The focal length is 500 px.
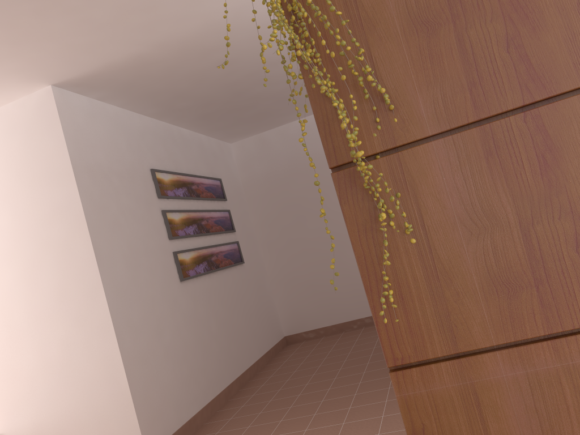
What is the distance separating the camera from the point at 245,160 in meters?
6.05

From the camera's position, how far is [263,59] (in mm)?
1002

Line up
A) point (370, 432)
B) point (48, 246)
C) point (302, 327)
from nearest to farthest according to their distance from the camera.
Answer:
point (370, 432), point (48, 246), point (302, 327)

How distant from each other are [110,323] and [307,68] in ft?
8.57

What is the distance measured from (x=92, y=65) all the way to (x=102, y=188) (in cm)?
80

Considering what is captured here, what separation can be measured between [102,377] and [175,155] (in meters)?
2.15

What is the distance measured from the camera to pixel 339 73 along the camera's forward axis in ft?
3.21

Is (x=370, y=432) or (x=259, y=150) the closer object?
(x=370, y=432)

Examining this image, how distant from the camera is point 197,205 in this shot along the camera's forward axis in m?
4.73

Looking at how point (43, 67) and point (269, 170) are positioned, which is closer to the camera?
point (43, 67)

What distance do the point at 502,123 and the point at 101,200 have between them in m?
2.96

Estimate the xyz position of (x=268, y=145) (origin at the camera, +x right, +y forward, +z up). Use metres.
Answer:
(-0.25, 5.97, 0.85)

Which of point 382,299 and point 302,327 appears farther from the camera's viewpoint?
point 302,327

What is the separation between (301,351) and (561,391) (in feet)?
15.1

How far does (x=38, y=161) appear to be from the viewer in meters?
3.24

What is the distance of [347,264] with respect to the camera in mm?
5735

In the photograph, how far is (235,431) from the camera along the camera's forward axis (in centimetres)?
336

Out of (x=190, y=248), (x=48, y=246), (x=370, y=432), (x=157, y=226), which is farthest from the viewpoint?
(x=190, y=248)

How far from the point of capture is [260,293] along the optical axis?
18.4 ft

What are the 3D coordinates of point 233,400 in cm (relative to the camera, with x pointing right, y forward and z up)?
(-47, 415, -151)

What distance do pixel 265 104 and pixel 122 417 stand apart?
307 centimetres

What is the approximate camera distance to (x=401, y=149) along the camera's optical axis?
0.97 metres

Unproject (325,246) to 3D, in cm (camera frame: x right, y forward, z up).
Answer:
(41, 580, -33)
